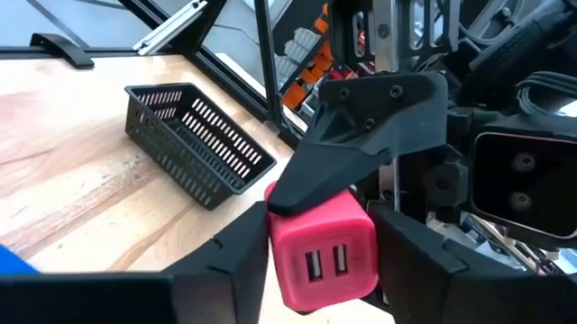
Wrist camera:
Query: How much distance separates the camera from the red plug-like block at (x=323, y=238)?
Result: The red plug-like block at (x=323, y=238) has a depth from the camera of 8.7 centimetres.
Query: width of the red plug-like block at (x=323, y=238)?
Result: The real-world width of the red plug-like block at (x=323, y=238) is close to 3.2 centimetres.
